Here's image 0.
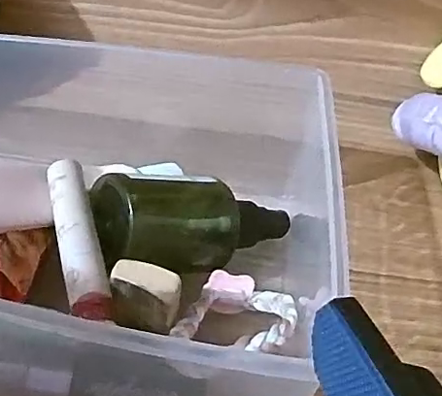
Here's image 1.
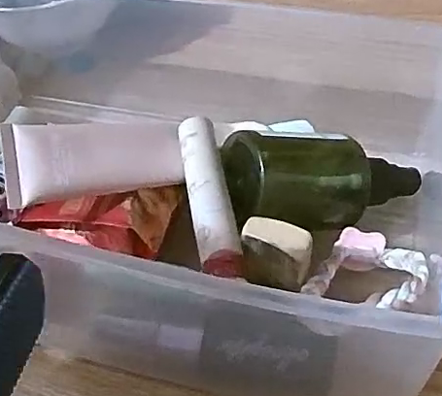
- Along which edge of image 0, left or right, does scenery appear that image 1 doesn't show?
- Right.
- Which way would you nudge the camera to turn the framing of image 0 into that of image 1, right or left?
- Left.
